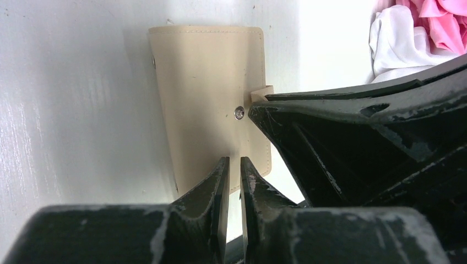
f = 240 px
### Tell me how far into the scene the tan card holder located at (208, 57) sits, measured from the camera. (Unit: cm)
12.6 cm

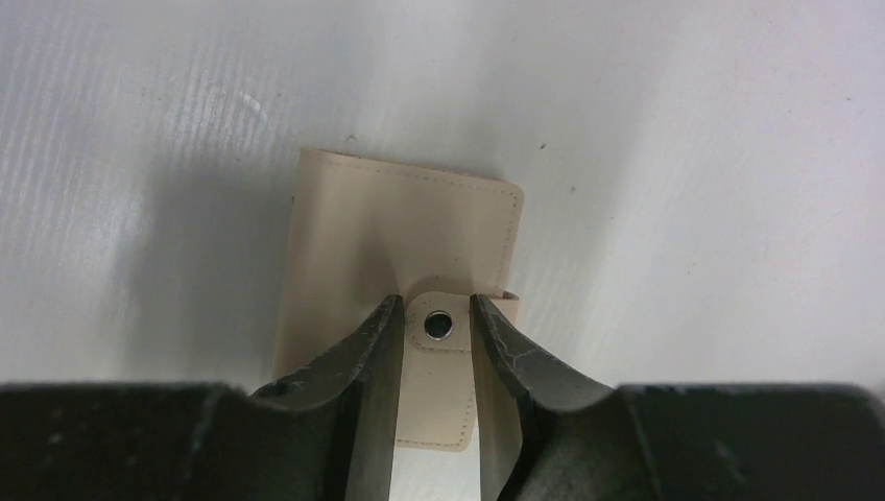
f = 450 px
### Tell me how far into the scene the tan-beige card holder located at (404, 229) sits, measured from the camera. (Unit: cm)
14.8 cm

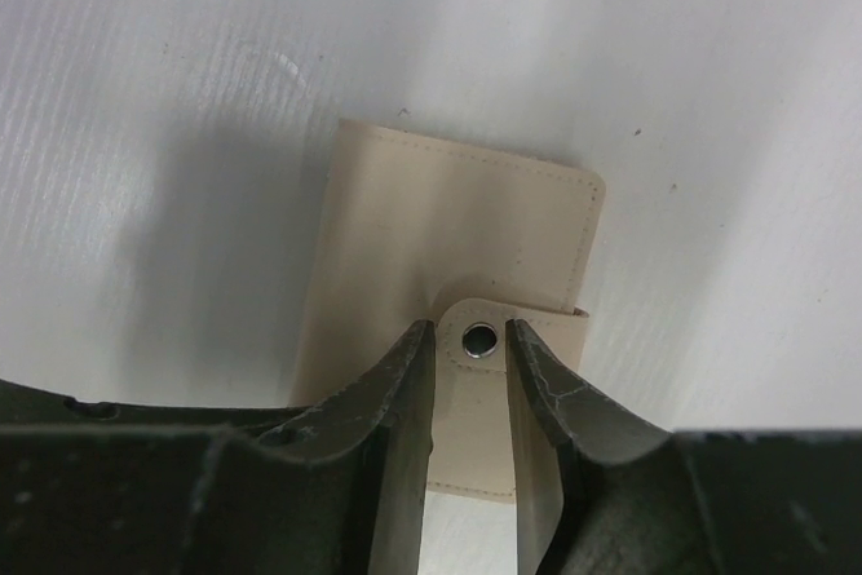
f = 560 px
### Tell me how far into the scene the tan-beige card holder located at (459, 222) sits, measured from the camera. (Unit: cm)
14.9 cm

